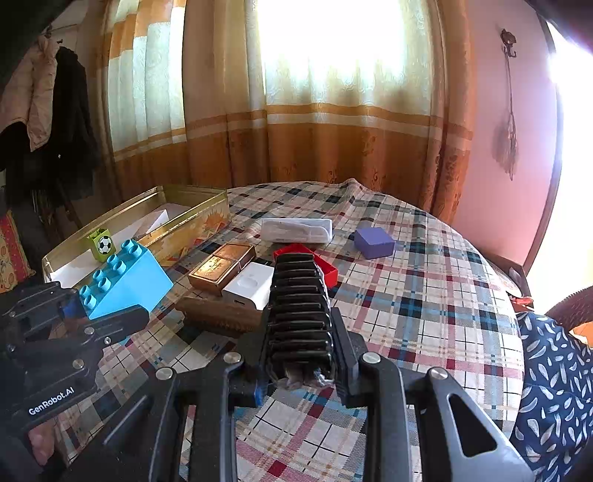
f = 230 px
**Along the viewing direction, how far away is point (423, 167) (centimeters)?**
54.1 centimeters

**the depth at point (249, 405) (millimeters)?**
65 millimeters

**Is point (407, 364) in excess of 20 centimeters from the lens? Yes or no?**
no

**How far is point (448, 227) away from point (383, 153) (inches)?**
16.2 inches

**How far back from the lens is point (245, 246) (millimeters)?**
257 millimeters

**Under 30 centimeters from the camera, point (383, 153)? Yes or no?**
no

